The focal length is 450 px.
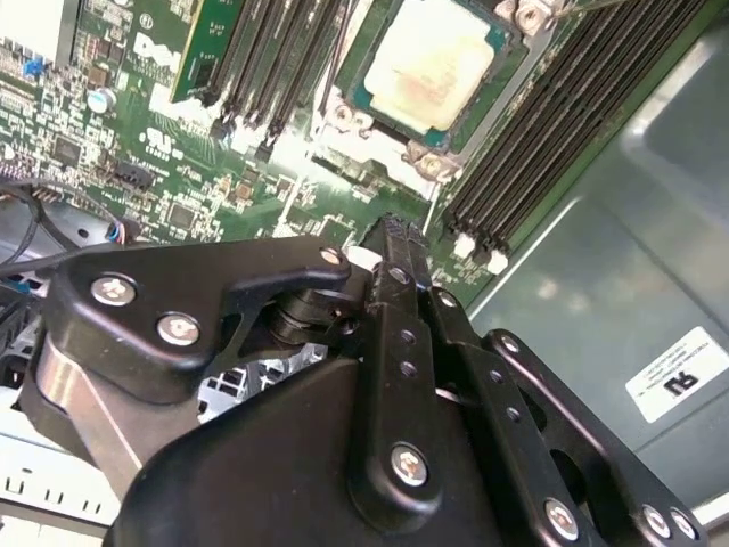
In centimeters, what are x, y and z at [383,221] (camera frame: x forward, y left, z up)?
(16.0, -0.7, 1.8)

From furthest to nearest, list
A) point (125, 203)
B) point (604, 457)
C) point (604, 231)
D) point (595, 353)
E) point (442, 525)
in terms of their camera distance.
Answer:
point (125, 203) → point (604, 231) → point (595, 353) → point (604, 457) → point (442, 525)

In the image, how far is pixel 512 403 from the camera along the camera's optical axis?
88mm

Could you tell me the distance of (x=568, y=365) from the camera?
0.588ft

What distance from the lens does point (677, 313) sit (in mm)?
146

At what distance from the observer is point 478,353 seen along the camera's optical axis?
10.1 cm

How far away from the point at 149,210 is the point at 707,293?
0.779ft

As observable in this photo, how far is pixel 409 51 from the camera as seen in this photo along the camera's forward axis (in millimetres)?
180

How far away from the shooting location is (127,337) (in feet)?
0.21

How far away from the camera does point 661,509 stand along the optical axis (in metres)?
0.08

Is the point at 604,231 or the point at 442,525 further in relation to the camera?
the point at 604,231

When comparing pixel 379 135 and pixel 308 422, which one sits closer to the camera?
pixel 308 422

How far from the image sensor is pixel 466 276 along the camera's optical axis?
0.25m

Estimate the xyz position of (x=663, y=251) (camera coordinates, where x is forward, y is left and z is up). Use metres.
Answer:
(0.161, -0.108, 0.007)

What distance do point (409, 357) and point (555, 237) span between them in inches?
6.36

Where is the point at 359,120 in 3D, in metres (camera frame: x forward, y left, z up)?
(0.200, 0.001, 0.067)

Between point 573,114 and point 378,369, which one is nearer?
point 378,369

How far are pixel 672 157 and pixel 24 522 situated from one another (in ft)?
1.18

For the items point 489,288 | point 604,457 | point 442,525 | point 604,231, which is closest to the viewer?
point 442,525

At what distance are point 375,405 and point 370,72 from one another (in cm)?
15.3

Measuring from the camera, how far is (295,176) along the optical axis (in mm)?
219

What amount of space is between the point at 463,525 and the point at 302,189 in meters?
0.18

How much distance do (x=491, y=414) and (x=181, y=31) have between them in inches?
7.40
